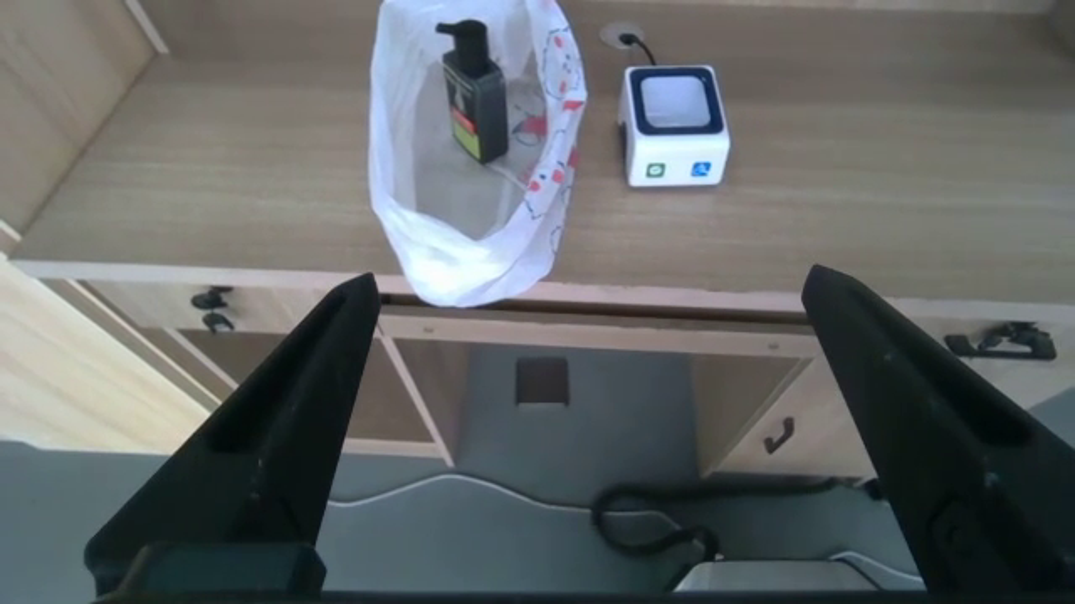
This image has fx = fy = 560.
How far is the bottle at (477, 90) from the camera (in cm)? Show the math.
Real size ≈ 5.7 cm
Opposite edges: (448, 96), (505, 86)
Size in pixels = √((505 - 448)² + (96 - 86)²) = 58 px
Distance from the camera = focal length · real size / size in pixels = 560 · 5.7 / 58 = 55.0 cm
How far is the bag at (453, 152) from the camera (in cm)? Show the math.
Real size ≈ 17.6 cm
Opposite edges: (370, 150), (575, 155)
Size in pixels = √((575 - 370)² + (155 - 150)²) = 205 px
Distance from the camera = focal length · real size / size in pixels = 560 · 17.6 / 205 = 48.1 cm
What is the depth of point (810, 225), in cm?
53.4
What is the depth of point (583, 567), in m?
1.02
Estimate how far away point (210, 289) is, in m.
0.56
